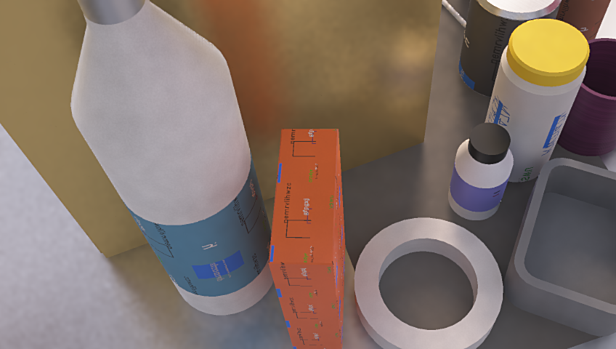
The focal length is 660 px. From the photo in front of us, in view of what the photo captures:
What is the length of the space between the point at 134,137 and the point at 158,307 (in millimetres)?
246

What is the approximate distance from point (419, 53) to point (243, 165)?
0.588ft

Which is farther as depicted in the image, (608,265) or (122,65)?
(608,265)

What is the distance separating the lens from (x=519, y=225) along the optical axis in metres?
0.559

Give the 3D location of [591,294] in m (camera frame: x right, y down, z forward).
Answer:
(0.222, 0.094, 0.519)

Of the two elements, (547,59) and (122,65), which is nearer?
(122,65)

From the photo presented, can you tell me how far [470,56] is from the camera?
60.6 cm

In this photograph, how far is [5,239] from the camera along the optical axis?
588 millimetres

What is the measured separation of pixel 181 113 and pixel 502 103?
276mm

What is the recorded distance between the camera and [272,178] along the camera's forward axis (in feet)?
1.857

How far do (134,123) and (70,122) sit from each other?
0.118m

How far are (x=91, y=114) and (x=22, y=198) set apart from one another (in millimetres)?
317

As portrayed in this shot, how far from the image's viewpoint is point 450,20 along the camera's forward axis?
689 millimetres

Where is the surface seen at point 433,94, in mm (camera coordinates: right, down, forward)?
(121, -77, 639)

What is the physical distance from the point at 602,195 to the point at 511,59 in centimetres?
15.4

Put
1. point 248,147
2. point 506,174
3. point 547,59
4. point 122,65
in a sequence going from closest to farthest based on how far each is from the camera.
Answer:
point 122,65
point 248,147
point 547,59
point 506,174

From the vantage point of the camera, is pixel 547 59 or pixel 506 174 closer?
pixel 547 59

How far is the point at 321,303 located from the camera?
0.419 meters

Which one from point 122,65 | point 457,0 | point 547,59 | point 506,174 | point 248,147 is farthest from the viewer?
point 457,0

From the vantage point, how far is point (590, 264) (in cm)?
53.2

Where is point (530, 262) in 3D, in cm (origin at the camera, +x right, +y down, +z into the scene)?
(18.0, 7.1, 53.7)

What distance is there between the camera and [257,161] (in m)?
0.538

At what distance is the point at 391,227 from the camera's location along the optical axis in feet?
1.770
